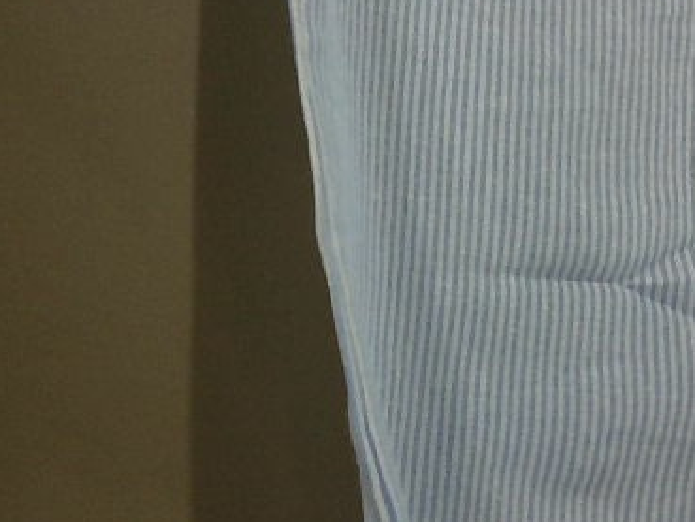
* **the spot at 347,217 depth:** 19.6 cm.
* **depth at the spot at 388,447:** 19.3 cm.
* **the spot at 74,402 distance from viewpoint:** 18.2 cm.
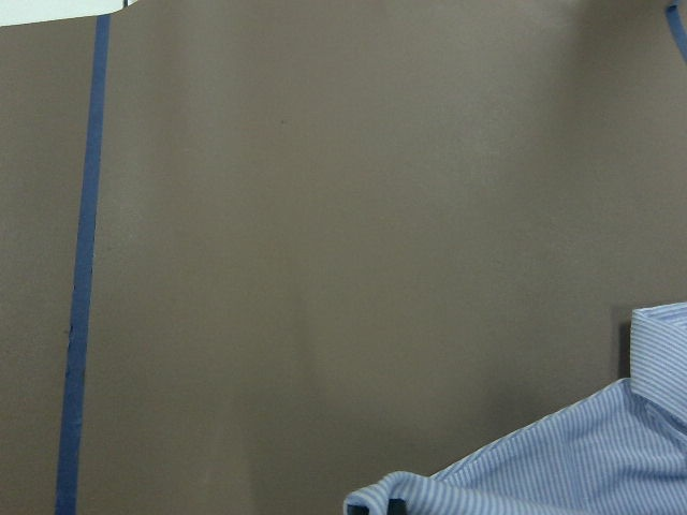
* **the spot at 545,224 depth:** 28.6 cm.
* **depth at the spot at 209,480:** 23.7 cm.
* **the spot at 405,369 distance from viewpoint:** 25.5 cm.
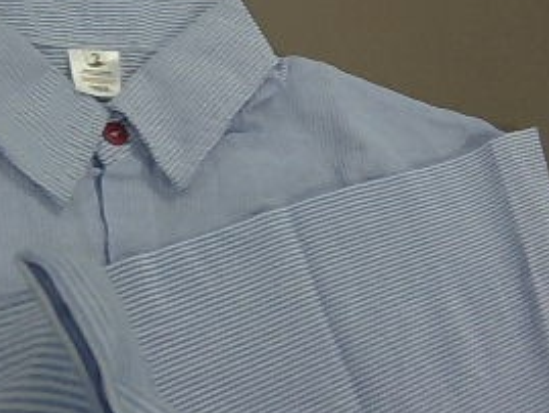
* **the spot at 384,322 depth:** 47.0 cm.
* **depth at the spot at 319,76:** 50.8 cm.
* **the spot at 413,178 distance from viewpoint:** 51.8 cm.
